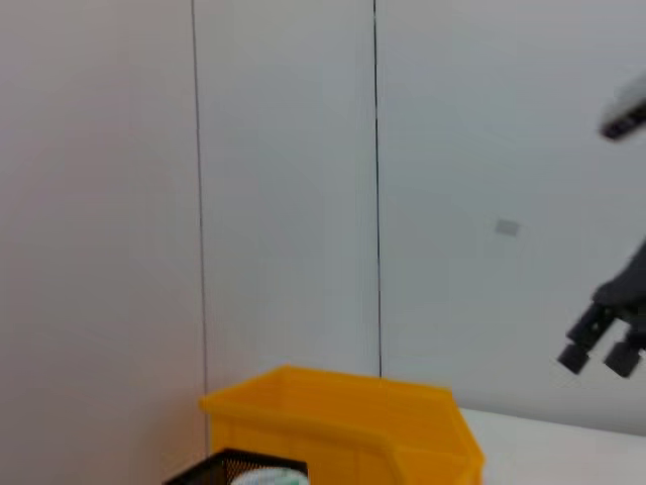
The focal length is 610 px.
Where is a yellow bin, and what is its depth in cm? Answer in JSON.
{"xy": [359, 429], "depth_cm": 48.1}
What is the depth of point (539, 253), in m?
0.852
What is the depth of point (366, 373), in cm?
95.3
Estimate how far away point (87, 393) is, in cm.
51.7
